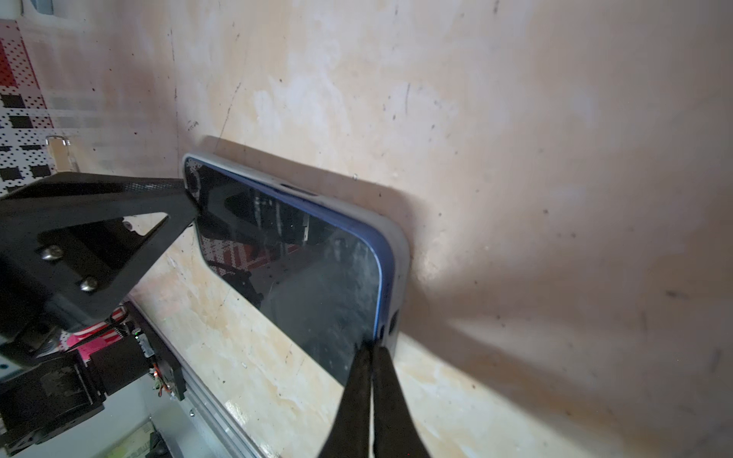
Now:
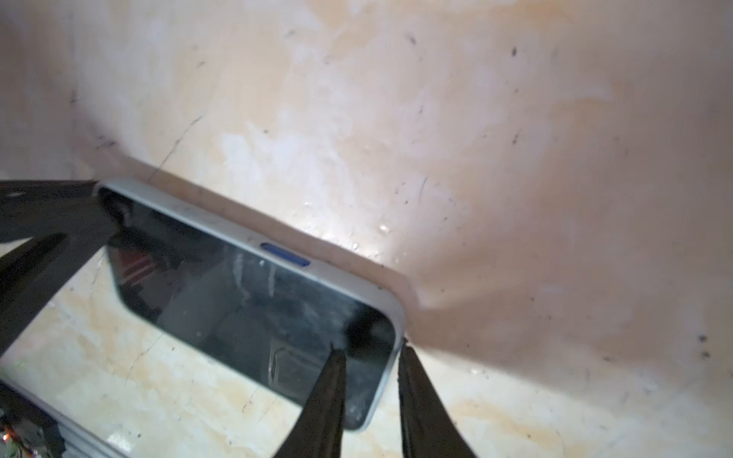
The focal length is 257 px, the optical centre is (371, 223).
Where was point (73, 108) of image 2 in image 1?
[176, 103]
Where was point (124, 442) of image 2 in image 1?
[216, 387]
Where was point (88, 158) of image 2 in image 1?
[184, 140]
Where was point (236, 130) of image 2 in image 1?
[262, 86]
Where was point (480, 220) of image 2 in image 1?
[469, 119]
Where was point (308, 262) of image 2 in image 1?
[316, 197]
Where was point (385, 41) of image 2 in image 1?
out of view
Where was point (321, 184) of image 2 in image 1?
[323, 119]
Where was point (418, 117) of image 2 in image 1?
[395, 19]
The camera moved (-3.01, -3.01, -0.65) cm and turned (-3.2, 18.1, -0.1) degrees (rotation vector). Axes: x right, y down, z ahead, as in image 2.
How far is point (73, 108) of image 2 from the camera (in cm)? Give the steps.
Same point in image 1: (176, 103)
Lens distortion: small
With the camera's turn undone = (176, 103) rotated by (3.2, -18.1, 0.1) degrees = (-13, 30)
Shift in x = -13 − 73 = -86 px
Pixels from centre = -13 − 371 = -384 px
Depth = (focal length × move right − pixels from centre × move ahead) / shift = (257 × (-3.01) − (-384) × (-0.65)) / (-86) = (-773.57 − 249.6) / (-86) = -1023.17 / (-86) = 11.9 cm
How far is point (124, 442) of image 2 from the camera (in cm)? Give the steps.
Same point in image 1: (216, 387)
Lens distortion: small, but non-square pixels can throw off triangulation
Estimated depth ≈ 23.3 cm
